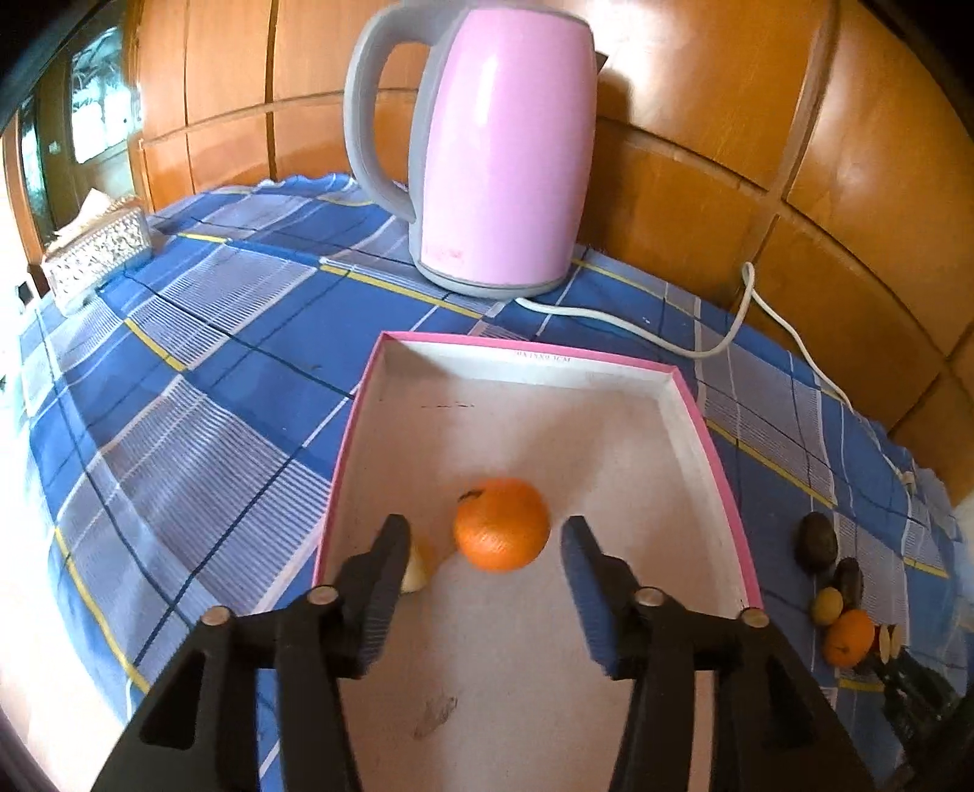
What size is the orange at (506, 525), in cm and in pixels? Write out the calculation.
Physical size ≈ 3.7 cm
Edge pixels: (454, 525), (549, 525)
Size in the image = 549 - 454 = 95 px
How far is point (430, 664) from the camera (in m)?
0.123
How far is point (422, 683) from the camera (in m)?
0.118
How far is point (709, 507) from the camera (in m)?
0.168
